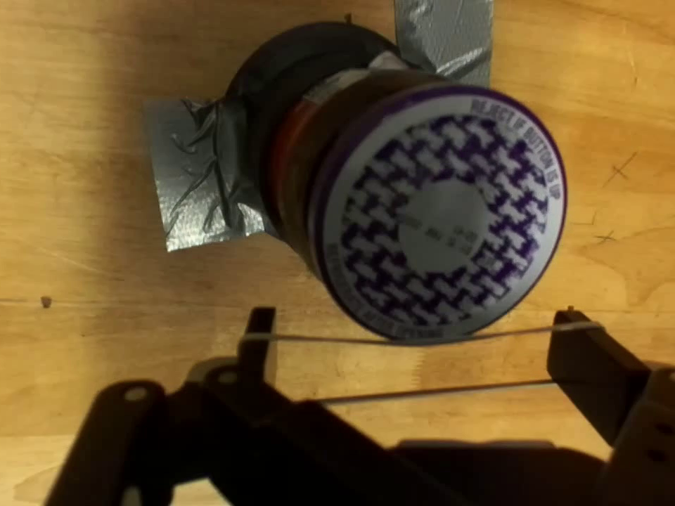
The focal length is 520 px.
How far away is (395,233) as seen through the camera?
0.403ft

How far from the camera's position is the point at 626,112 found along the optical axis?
0.284 meters

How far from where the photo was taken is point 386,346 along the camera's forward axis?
309mm

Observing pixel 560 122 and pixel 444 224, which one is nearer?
pixel 444 224

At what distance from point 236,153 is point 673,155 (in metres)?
0.245

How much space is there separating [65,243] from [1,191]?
0.035 metres

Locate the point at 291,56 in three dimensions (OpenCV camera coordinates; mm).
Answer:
(-21, -87, 228)

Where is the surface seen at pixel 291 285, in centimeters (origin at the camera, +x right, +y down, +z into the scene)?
(-2.5, 1.8, 27.9)

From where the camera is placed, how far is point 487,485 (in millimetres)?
87

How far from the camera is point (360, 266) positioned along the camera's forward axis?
12.3cm

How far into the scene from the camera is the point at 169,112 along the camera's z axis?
232mm

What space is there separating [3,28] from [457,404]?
12.42 inches

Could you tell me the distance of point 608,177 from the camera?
0.972 feet

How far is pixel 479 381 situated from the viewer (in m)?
0.334

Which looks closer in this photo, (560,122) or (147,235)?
(147,235)

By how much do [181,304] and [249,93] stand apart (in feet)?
0.376

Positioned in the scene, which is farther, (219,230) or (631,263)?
(631,263)

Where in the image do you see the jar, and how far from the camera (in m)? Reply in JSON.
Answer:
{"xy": [442, 225], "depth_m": 0.125}

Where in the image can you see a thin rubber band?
(330, 340)
